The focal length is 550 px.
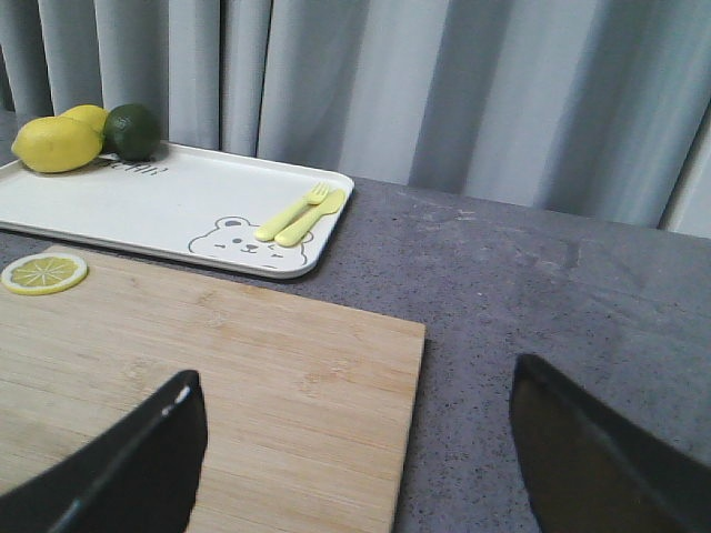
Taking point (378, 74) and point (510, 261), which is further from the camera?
point (378, 74)

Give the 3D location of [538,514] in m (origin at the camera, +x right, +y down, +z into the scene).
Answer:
(0.035, 0.049, 0.104)

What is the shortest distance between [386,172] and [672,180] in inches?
14.32

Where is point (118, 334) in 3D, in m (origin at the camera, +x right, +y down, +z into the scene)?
(-0.161, 0.056, 0.378)

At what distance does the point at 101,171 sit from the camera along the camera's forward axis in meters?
0.657

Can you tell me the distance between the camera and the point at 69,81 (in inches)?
31.75

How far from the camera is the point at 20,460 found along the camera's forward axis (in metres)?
0.285

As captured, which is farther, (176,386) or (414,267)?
(414,267)

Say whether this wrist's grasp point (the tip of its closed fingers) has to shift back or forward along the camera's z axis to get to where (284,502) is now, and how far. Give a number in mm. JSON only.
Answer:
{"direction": "forward", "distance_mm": 164}

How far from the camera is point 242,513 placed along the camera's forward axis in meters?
0.272

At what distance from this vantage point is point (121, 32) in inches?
29.16

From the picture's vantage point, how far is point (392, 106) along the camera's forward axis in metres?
0.736

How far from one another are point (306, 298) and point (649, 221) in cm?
51.1

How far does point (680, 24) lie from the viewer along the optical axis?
0.624m

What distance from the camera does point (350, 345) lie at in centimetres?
39.6

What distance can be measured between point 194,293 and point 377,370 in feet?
0.521

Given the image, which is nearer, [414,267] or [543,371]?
[543,371]

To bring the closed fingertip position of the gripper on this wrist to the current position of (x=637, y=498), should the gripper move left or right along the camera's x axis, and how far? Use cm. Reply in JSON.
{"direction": "right", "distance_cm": 3.3}

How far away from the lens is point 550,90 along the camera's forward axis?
67.8 centimetres

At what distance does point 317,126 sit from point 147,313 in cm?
45.8

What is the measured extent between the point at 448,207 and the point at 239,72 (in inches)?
12.84

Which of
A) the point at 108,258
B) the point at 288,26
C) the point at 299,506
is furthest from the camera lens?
the point at 288,26

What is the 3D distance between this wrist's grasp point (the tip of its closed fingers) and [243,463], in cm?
20.8

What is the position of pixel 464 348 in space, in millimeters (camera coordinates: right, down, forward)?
(90, 75, 437)

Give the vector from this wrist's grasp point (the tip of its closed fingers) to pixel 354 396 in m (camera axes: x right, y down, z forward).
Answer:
(-0.001, 0.060, 0.235)

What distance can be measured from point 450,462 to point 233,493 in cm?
13.2

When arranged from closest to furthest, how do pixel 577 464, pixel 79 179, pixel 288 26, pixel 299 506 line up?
1. pixel 577 464
2. pixel 299 506
3. pixel 79 179
4. pixel 288 26
